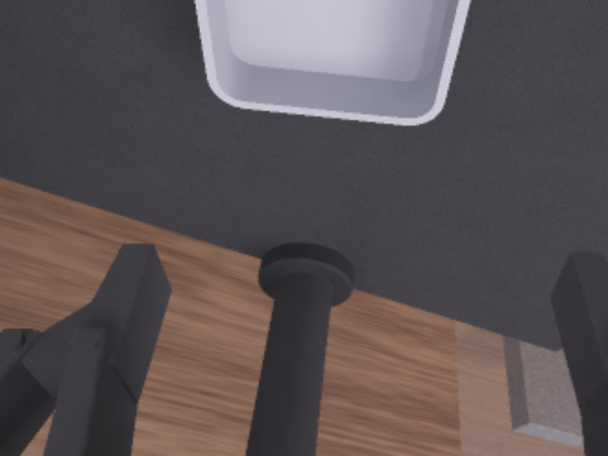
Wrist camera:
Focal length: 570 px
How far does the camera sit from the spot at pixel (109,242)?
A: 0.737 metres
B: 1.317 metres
A
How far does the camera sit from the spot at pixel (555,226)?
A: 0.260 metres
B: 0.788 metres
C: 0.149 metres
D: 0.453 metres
D
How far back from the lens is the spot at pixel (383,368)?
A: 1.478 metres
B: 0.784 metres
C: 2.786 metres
B
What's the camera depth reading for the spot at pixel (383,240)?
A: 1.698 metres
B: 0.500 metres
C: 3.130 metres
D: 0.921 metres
B
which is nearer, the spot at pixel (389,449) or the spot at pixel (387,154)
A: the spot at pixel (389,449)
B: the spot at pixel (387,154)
B
